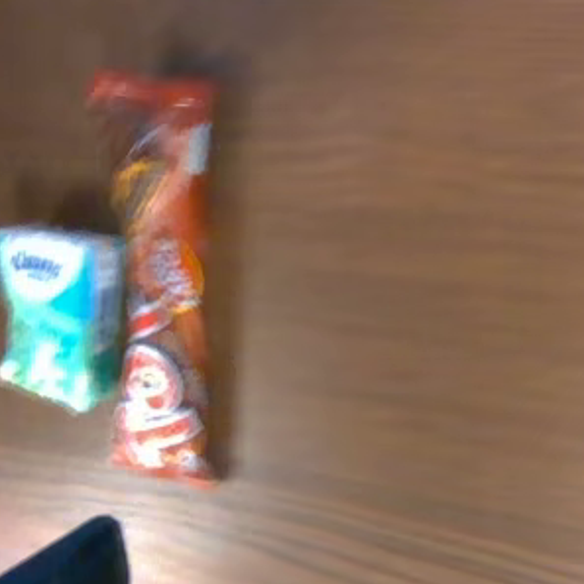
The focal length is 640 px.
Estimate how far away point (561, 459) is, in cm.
23.7
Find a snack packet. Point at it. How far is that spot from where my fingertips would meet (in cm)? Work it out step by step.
Where the fingertips would meet: at (370, 552), depth ≈ 9.5 cm
Snack packet: at (152, 111), depth ≈ 24.5 cm
Forward = object depth - fingertip depth = 24.5 - 9.5 = 15.0 cm
Right of the fingertips ≈ -8.4 cm
Down from the fingertips ≈ -11.5 cm
Straight-line distance = √(forward² + right² + down²) = √(15.0² + (-8.4)² + (-11.5)²) = 20.7 cm
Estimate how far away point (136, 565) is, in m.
0.322
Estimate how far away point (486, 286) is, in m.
0.236
